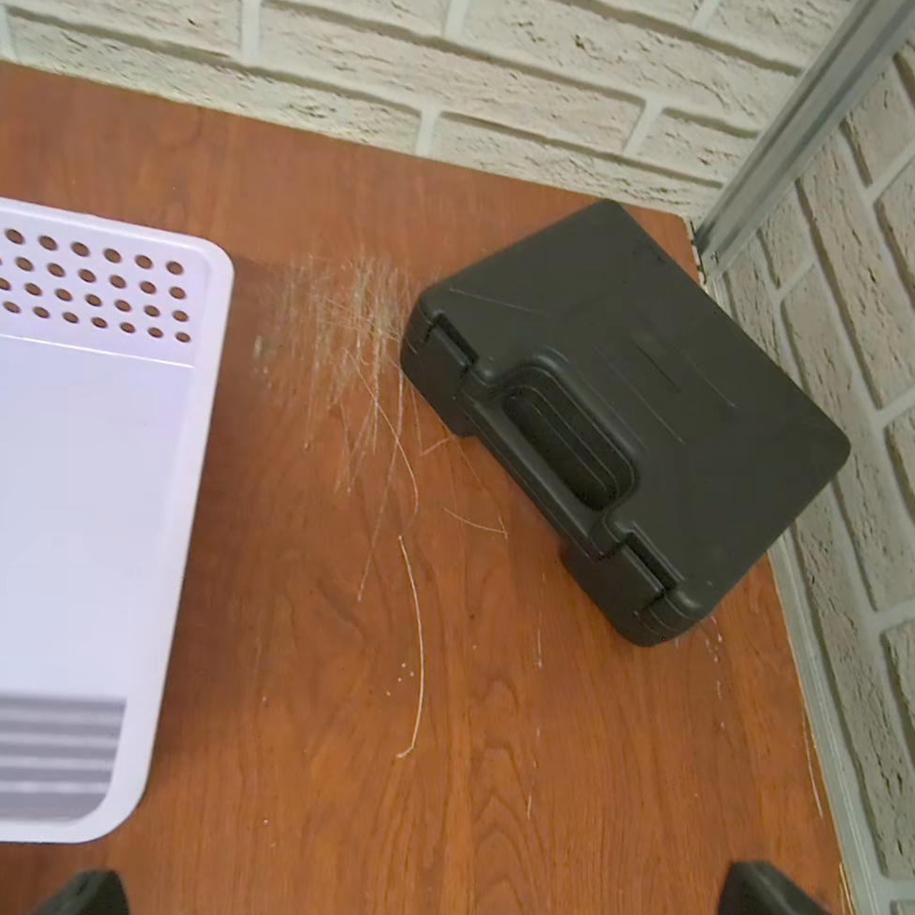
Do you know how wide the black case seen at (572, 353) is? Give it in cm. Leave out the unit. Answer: 21.7
